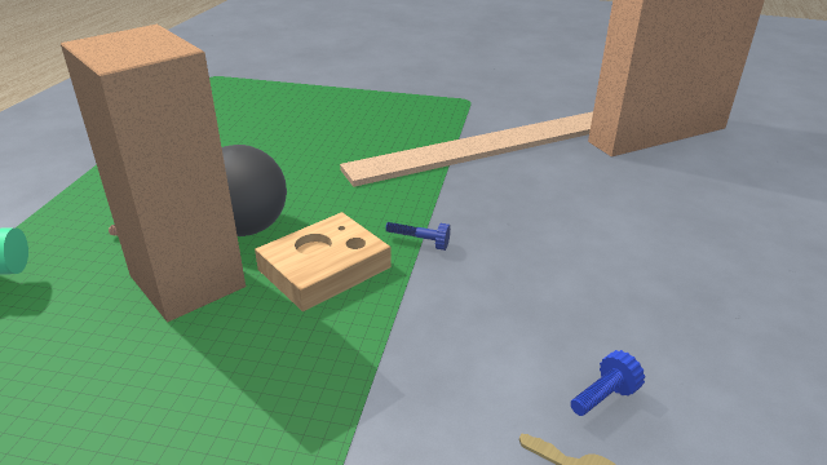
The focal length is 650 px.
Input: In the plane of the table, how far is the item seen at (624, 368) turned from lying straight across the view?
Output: 40°
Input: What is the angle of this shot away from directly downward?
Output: 55°
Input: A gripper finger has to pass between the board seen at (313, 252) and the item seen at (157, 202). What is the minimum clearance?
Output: 16 mm
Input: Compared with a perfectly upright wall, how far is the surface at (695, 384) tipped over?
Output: 90°
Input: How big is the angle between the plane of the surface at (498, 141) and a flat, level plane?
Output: 1°
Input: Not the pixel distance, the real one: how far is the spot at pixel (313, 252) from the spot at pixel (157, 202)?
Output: 118 mm
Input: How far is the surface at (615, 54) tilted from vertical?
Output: 0°
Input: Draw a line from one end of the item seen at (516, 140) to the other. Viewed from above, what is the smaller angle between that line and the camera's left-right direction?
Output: 25°
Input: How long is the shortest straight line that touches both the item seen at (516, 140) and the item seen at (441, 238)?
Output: 77 mm
